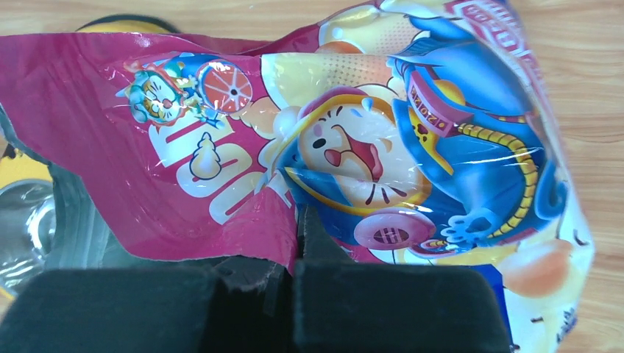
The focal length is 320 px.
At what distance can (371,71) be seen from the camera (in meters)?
0.158

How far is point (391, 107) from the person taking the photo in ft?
0.519

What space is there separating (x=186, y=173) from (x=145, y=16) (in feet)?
0.987

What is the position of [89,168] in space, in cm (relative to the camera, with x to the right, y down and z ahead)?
(-10.0, -0.3, 14.3)

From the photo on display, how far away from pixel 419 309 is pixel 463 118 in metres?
0.152

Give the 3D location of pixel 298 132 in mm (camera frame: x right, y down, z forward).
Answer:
(-5, -21, 157)

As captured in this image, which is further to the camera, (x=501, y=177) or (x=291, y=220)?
(x=501, y=177)

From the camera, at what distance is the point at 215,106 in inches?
6.10

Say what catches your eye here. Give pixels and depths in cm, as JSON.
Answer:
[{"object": "bag", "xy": [412, 147], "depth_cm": 16.1}]

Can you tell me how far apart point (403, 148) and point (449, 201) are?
0.036 m

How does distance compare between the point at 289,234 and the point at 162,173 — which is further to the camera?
the point at 162,173

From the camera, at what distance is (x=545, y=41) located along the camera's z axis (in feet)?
1.038

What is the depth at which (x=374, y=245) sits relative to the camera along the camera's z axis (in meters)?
0.161

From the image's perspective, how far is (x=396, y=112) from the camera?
0.521 ft

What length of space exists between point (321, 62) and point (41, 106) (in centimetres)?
12.7

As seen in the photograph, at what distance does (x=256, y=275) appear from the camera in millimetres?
70

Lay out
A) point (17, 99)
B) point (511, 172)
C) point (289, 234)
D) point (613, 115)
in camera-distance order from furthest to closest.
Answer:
1. point (613, 115)
2. point (511, 172)
3. point (17, 99)
4. point (289, 234)

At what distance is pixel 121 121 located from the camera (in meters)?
0.151
